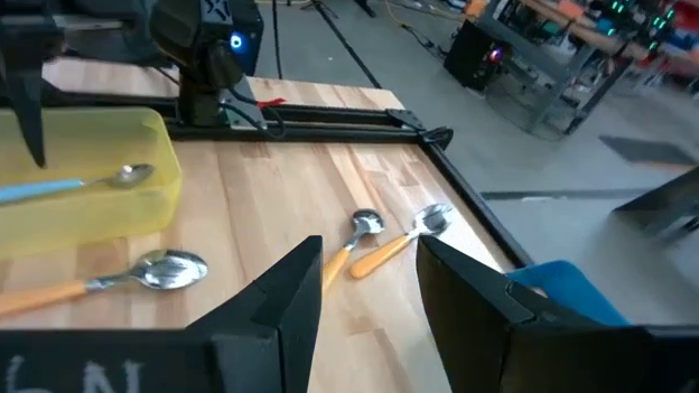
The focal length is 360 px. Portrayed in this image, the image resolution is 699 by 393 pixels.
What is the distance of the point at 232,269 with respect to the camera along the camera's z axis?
0.360 meters

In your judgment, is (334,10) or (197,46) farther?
(334,10)

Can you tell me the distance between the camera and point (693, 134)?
14.927 feet

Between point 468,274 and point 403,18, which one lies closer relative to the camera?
point 468,274

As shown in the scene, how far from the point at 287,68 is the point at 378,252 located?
242.7 cm

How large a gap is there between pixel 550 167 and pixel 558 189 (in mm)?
276

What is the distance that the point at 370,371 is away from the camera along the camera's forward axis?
330 millimetres

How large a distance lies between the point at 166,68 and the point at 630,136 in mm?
4611

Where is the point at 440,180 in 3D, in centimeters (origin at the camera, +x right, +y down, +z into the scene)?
(14.8, -2.6, 59.3)

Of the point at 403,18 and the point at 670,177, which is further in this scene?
the point at 403,18

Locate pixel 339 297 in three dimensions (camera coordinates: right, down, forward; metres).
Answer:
(-0.010, 0.104, 0.376)

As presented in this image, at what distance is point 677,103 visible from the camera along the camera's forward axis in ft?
17.662

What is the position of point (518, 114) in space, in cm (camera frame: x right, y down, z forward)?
(150.9, -73.3, 325.6)

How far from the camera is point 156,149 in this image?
39.9cm

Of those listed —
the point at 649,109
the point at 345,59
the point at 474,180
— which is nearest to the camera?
the point at 474,180

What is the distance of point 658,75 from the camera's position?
500.9cm

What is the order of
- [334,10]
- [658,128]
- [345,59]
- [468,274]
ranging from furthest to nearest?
[658,128], [334,10], [345,59], [468,274]

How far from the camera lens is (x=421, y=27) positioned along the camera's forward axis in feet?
14.301

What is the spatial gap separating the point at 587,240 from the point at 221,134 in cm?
237.3

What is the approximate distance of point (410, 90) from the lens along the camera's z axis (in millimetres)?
2982

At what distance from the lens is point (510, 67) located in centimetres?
351.8

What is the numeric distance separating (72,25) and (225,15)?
0.203 metres

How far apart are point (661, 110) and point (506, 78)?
9.578ft
